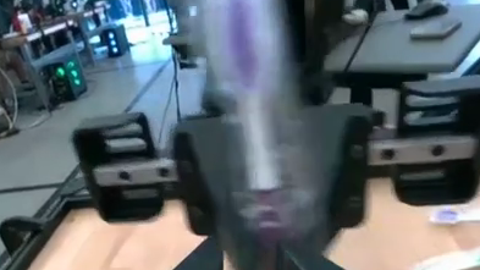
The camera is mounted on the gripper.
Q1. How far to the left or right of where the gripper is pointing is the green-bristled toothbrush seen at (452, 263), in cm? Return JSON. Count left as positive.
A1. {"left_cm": -23.6}

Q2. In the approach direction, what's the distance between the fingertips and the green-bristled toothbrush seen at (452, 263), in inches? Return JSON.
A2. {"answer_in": 9.9}

